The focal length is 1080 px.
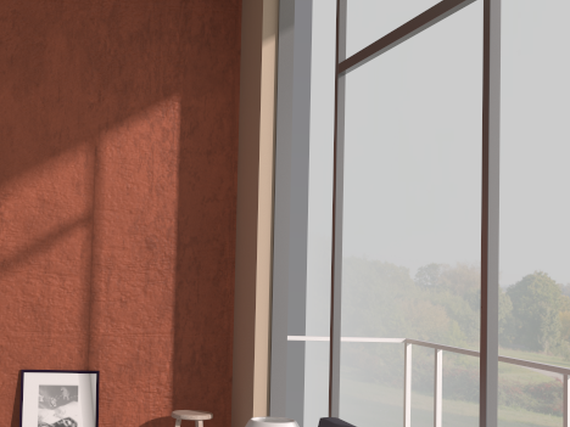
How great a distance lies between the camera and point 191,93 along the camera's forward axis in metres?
6.55

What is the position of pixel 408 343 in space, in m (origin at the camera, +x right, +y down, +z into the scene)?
(0.69, 0.73, 6.20)

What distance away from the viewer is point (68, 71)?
20.9 ft

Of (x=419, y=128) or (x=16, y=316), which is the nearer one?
(x=16, y=316)

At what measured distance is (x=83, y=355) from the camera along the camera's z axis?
6.31m

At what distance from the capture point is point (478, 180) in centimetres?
2289

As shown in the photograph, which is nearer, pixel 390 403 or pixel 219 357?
pixel 219 357

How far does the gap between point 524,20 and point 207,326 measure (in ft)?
57.9

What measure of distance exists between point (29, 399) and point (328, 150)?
18.5 metres

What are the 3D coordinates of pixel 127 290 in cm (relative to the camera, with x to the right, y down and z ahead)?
(-94, 46, 640)

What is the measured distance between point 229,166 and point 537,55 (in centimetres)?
1708

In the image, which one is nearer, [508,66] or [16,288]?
[16,288]

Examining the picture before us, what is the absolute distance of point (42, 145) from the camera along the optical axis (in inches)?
248

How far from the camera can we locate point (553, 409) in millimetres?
21986

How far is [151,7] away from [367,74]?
17821mm

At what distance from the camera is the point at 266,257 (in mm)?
6025

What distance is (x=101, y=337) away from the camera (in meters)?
6.35

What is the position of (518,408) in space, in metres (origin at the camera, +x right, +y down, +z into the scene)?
(4.61, 3.88, 22.28)

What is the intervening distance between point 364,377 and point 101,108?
17965mm

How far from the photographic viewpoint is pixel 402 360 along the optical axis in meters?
23.3

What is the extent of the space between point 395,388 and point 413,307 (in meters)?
1.78
